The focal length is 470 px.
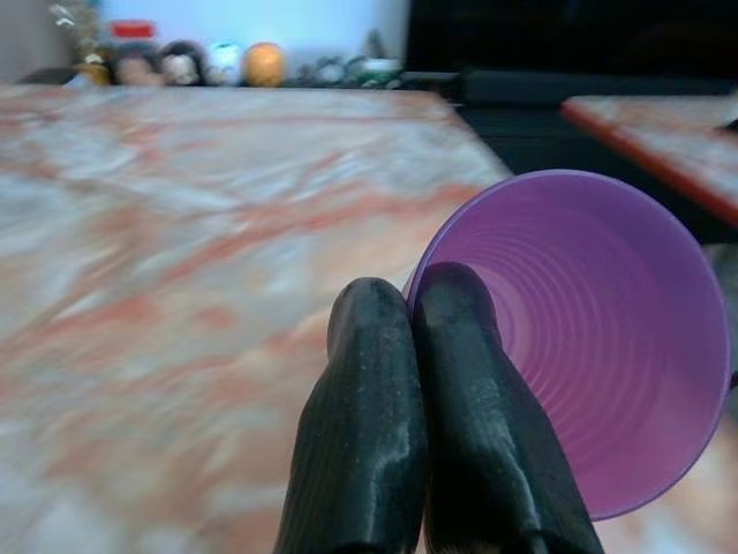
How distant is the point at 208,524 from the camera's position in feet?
0.622

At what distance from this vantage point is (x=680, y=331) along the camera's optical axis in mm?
110

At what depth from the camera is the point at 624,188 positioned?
0.101 meters

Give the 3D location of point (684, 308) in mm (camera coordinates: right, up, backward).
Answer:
(73, -7, -108)

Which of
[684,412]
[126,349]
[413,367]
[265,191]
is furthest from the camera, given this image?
[265,191]

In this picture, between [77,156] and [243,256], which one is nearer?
[243,256]

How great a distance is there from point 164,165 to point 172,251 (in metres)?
0.168

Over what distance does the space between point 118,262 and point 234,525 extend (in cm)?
21.7

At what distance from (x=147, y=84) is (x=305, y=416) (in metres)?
1.307

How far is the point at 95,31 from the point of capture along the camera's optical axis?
1140mm

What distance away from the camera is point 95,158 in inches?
18.82

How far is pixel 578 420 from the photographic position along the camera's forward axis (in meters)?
0.130

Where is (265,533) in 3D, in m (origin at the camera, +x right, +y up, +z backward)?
(-0.041, -0.102, -0.188)

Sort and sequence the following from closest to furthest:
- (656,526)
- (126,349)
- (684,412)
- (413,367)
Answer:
(413,367), (684,412), (656,526), (126,349)

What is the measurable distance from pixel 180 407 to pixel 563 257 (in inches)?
7.57

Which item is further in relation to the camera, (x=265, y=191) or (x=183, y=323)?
(x=265, y=191)

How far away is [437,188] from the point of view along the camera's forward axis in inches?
18.07

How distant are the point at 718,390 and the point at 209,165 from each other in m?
0.467

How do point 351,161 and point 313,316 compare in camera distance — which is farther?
point 351,161

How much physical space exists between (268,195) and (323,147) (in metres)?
0.136

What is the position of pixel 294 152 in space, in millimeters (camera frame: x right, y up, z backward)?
(-82, 136, -517)

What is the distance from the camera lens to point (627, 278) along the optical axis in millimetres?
122

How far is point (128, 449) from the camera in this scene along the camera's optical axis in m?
0.214
